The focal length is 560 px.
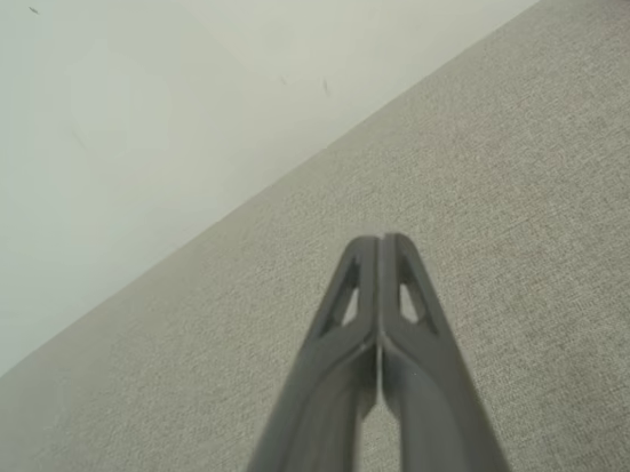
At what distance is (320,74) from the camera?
632 mm

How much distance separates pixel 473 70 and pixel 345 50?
0.822 ft

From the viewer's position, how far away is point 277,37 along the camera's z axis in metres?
0.615

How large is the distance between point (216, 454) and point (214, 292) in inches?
5.58

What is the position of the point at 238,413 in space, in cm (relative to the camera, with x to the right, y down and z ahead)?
(-3.6, 8.6, 27.9)

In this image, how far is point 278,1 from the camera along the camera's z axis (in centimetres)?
59.5

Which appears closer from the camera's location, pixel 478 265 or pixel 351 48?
pixel 478 265

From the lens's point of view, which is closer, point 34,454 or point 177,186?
point 34,454

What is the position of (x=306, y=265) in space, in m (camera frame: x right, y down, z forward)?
(-0.004, 0.017, 0.332)

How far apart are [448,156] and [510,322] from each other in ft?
0.447

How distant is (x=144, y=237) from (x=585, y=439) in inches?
27.08

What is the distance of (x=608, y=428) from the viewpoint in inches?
6.28

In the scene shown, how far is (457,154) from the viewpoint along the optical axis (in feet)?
1.022

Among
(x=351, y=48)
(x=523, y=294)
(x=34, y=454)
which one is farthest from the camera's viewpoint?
(x=351, y=48)

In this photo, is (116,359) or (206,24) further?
(206,24)

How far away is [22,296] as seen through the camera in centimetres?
85.3

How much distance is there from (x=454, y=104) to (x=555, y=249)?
0.179 meters

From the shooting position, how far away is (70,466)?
35.8 cm

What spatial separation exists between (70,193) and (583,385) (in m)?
0.705

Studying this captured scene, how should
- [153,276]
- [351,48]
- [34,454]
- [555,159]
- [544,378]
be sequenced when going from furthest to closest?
[351,48] > [153,276] > [34,454] > [555,159] > [544,378]

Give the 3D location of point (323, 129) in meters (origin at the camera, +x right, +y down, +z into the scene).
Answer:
(0.011, -0.125, 0.666)

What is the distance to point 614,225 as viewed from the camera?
20.4cm

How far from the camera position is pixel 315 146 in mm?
679
